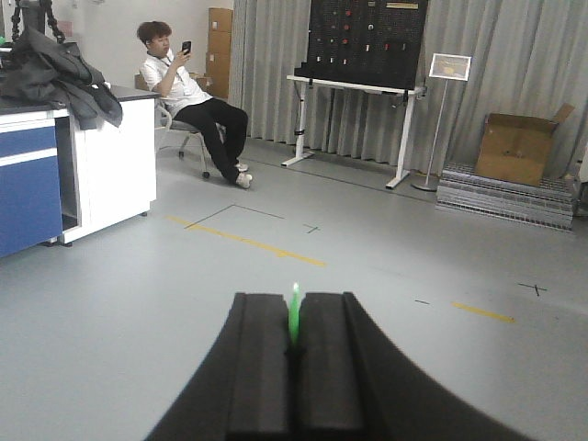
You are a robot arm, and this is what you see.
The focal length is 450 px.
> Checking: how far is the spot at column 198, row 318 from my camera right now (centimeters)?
around 189.9 centimeters
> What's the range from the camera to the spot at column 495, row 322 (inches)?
around 81.3 inches
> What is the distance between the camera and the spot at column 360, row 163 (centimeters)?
around 463.9 centimeters
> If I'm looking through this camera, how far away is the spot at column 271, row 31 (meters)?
around 4.784 meters
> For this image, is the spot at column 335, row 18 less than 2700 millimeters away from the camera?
no
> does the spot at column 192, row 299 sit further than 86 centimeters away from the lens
yes
